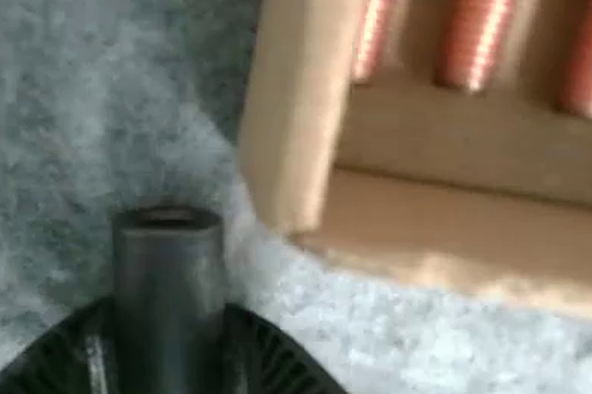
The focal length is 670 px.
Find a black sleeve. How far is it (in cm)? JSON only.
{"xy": [171, 286], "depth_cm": 9.3}
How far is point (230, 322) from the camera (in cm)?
10.2
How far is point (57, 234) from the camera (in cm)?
10.0
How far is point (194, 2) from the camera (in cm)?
9.1
